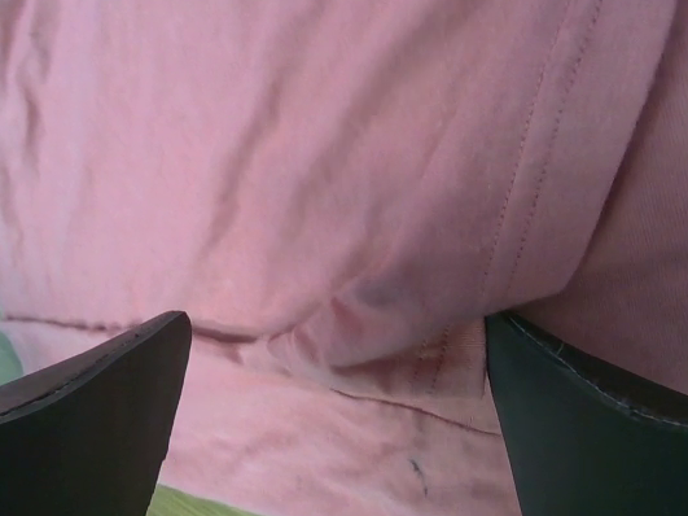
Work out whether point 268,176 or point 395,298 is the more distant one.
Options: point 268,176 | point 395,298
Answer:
point 268,176
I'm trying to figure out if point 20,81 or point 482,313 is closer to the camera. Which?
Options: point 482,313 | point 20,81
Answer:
point 482,313
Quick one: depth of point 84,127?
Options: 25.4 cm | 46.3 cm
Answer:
25.4 cm
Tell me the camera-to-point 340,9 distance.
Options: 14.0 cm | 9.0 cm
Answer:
14.0 cm
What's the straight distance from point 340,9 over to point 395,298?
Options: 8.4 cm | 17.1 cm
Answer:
8.4 cm
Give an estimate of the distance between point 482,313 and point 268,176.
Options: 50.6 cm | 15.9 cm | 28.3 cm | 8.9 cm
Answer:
8.9 cm
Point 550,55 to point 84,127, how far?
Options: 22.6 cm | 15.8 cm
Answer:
22.6 cm
